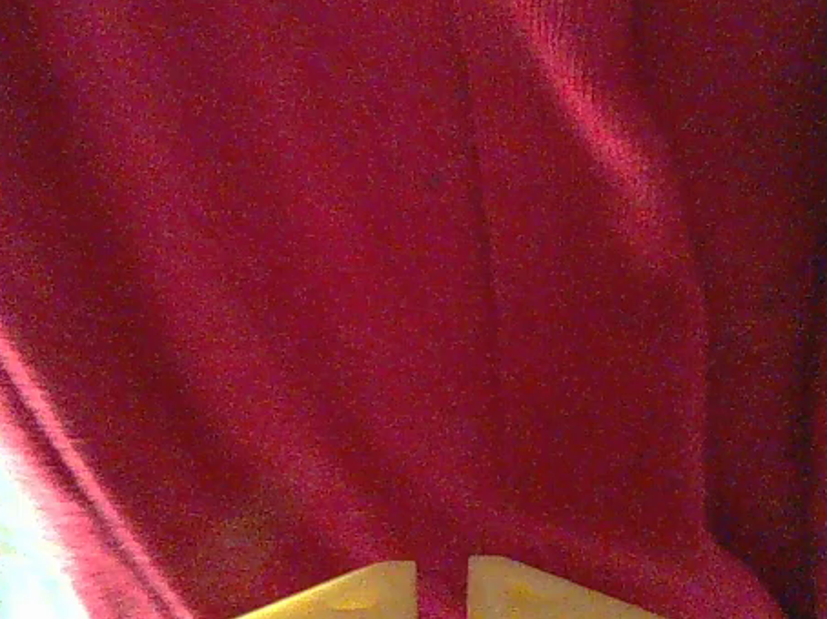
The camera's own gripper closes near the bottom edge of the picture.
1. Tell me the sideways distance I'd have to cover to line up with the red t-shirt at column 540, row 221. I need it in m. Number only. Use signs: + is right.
0.012
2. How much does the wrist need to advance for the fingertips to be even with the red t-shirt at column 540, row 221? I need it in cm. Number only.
1.6
